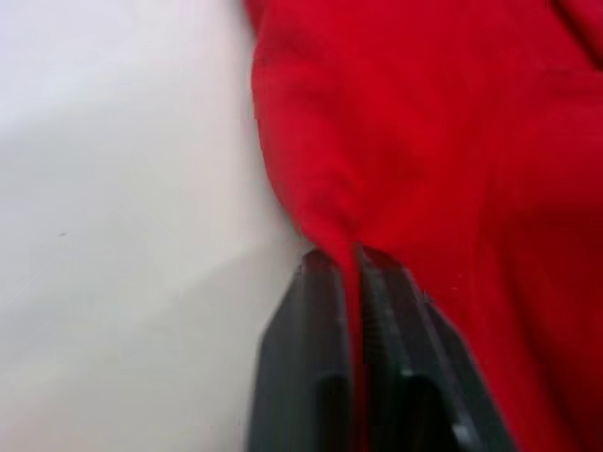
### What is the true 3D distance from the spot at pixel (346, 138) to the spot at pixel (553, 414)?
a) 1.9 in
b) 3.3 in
b)

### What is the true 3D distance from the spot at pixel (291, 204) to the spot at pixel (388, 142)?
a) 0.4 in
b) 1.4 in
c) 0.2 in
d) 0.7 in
b)

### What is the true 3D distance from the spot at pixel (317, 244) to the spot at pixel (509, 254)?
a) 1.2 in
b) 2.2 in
b)

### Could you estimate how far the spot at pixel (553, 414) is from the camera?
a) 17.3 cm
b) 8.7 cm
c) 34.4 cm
b)

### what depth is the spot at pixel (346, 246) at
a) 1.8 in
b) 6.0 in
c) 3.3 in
c)

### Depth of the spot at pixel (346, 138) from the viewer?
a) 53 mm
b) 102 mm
b)

